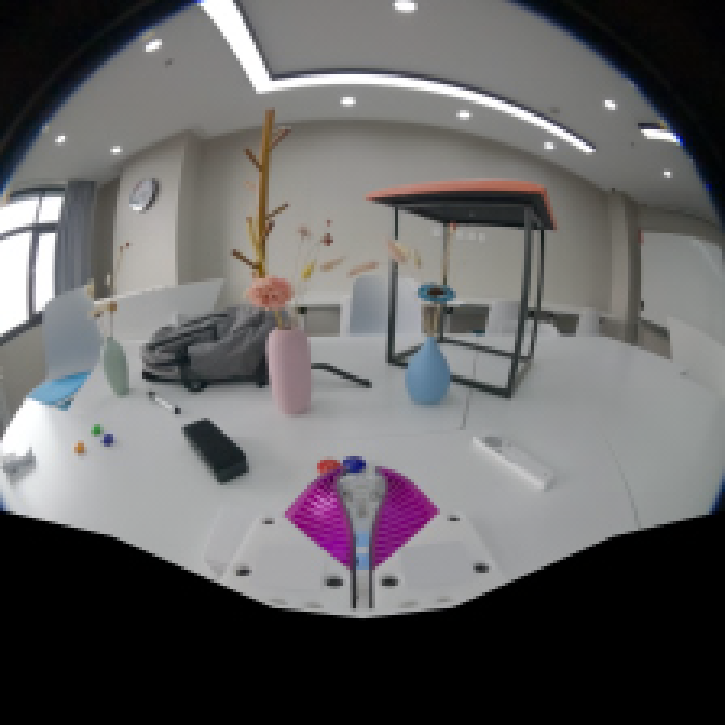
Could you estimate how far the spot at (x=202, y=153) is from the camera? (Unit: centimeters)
202.5 centimeters

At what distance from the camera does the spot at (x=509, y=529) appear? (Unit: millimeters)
237 millimeters

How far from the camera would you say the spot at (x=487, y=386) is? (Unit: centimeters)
59.3 centimeters

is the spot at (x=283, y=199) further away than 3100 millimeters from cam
No

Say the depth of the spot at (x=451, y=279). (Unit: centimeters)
273.4 centimeters

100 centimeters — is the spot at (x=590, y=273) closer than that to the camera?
No

